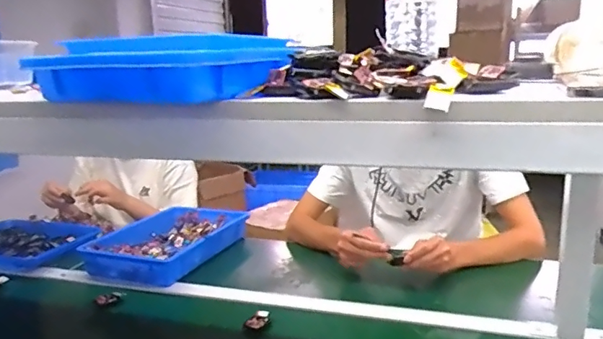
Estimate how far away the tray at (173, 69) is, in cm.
50.9
